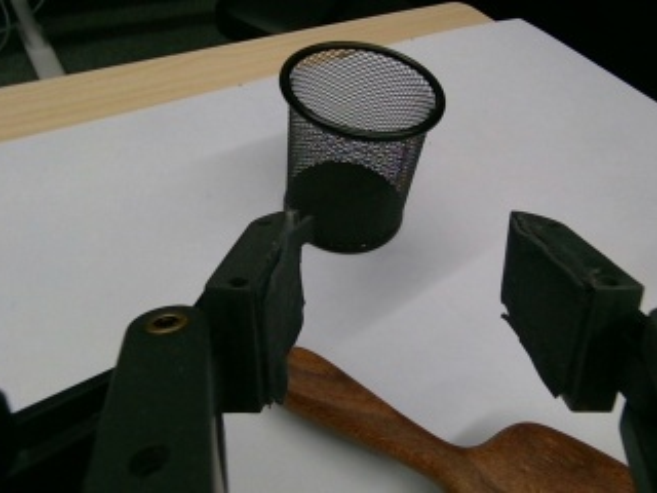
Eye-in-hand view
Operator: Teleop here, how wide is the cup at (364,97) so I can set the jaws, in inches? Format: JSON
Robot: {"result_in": 2.9}
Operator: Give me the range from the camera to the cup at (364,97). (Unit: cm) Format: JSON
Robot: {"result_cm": 27.3}
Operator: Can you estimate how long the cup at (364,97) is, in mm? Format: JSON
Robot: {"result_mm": 126}
